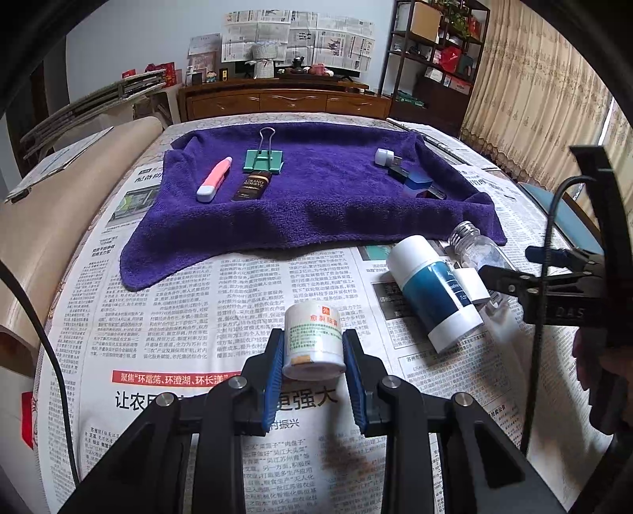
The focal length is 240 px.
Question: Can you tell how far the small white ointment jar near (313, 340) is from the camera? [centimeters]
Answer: I'd say 9.9 centimeters.

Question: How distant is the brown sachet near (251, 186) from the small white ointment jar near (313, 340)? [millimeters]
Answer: Around 168 millimeters.

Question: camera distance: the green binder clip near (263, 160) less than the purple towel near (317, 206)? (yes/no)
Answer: no

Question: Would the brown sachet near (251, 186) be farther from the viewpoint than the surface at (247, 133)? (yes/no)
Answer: no

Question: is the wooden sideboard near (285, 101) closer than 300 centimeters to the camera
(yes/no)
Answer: yes

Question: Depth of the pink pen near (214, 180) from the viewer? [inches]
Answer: Estimated at 8.5 inches.

